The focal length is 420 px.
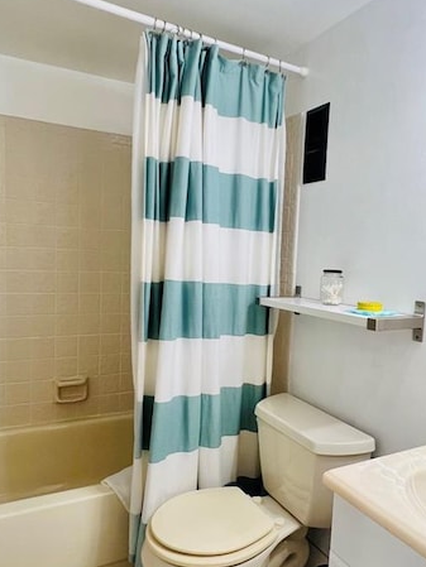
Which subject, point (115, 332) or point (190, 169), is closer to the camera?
point (190, 169)

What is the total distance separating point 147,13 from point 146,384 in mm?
1404

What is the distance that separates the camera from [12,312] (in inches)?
85.1

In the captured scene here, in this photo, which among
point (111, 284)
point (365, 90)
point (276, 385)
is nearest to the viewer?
point (365, 90)

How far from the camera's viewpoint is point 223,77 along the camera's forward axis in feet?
5.33

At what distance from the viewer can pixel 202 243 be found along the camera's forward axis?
1.58m

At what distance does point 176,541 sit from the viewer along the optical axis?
1.28 m

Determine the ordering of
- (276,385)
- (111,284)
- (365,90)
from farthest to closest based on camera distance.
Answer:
(111,284) > (276,385) > (365,90)

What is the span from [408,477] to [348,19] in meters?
1.56

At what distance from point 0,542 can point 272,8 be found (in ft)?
7.07

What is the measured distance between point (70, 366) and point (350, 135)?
178 centimetres

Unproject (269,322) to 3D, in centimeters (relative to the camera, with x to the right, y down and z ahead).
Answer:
(24, 17, 179)

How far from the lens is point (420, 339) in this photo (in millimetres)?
1290

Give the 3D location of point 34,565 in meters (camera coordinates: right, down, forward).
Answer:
(-0.66, 1.05, 1.56)

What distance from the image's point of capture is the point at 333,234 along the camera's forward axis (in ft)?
5.40

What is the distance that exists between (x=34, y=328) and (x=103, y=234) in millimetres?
607

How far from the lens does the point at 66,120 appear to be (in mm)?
2213

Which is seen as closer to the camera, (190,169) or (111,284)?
(190,169)

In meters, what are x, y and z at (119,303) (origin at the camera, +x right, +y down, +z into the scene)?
(-0.52, 0.12, 2.39)

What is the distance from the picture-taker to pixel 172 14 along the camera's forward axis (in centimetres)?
165

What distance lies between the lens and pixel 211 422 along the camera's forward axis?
1.65m

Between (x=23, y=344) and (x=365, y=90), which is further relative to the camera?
(x=23, y=344)

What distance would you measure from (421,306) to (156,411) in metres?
0.96
